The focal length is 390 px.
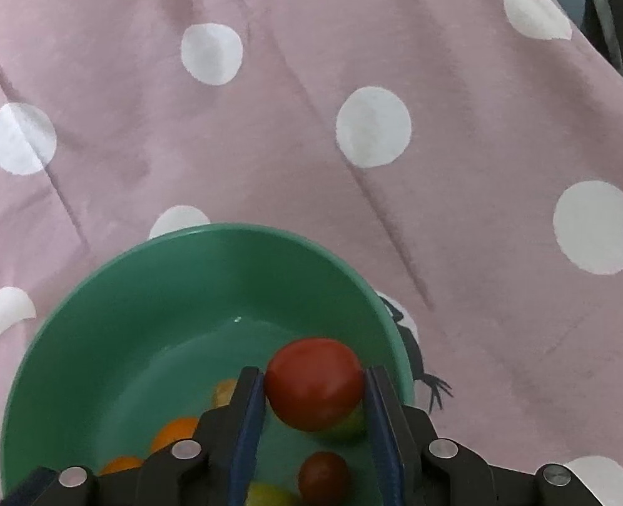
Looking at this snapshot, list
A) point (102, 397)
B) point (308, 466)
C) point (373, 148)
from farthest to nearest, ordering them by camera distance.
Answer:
point (373, 148), point (102, 397), point (308, 466)

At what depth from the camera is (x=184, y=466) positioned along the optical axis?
0.224 ft

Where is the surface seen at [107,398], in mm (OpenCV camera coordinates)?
(-132, 91, 211)

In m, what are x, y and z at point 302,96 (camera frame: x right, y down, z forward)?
(-0.008, -0.140, 0.325)

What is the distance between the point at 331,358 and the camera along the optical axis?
0.12m

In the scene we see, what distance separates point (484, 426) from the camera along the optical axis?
197 mm

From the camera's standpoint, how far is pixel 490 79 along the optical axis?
0.26 m

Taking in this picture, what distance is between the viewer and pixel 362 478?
161 millimetres

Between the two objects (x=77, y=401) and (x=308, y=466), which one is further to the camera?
(x=77, y=401)

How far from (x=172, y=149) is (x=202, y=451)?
0.32 metres

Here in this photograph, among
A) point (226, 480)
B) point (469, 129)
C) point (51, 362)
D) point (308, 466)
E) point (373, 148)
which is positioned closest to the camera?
point (226, 480)

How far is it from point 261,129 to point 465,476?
0.33 m

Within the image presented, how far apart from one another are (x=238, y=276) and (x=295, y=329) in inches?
1.82

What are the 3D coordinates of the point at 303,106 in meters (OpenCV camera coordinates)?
(-0.007, -0.131, 0.326)

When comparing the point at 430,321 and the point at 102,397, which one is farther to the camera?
the point at 430,321

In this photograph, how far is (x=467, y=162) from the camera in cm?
27.1

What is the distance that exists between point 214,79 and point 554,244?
0.33 metres

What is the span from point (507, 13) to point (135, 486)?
0.38m

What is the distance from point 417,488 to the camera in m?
0.07

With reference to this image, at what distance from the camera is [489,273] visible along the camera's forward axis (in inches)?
9.92

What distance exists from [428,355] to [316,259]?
0.11 metres

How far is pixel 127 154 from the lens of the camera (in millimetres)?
324

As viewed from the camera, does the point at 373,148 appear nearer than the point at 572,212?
No
